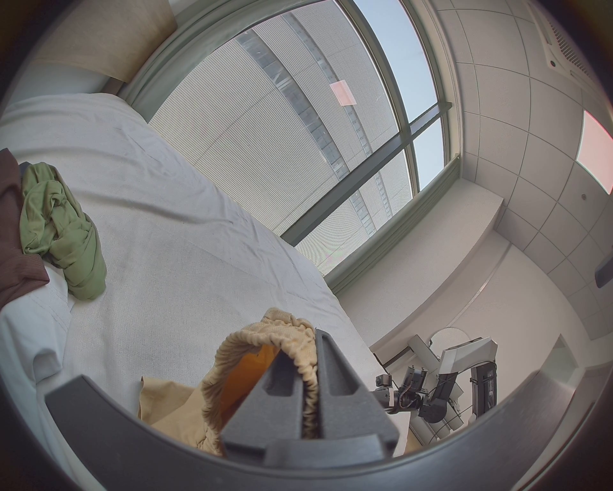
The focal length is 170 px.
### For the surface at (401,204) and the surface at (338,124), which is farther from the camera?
The surface at (401,204).

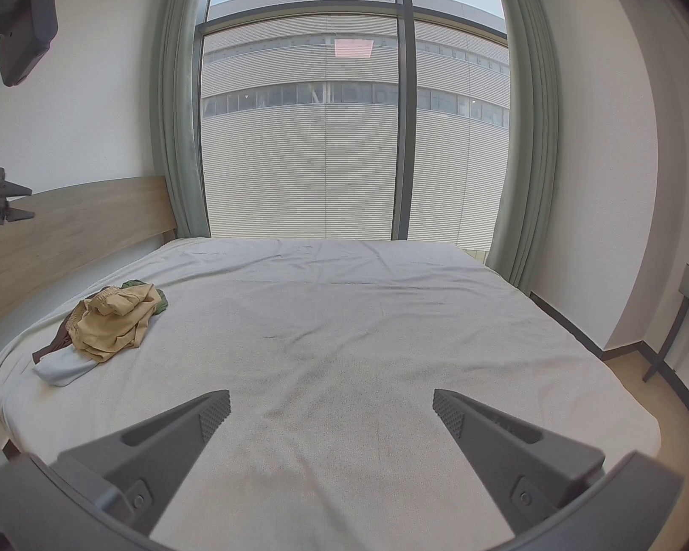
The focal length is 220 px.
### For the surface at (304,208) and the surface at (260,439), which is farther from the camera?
The surface at (304,208).

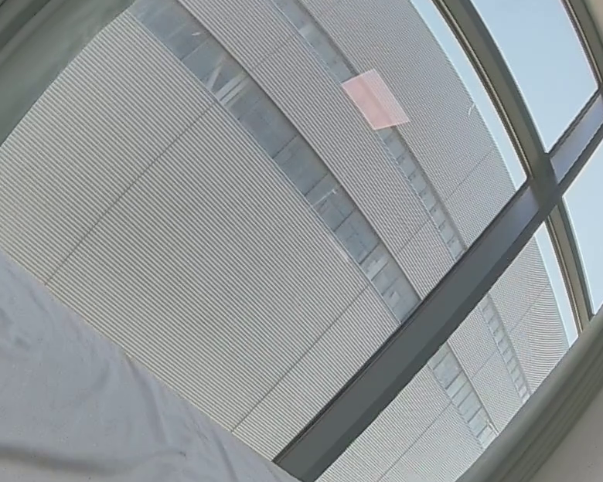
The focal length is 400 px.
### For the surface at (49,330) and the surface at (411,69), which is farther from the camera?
The surface at (411,69).

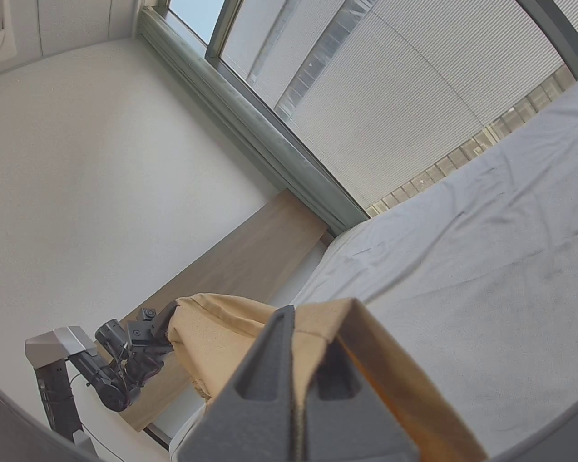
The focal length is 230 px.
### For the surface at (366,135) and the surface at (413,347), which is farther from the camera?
The surface at (366,135).

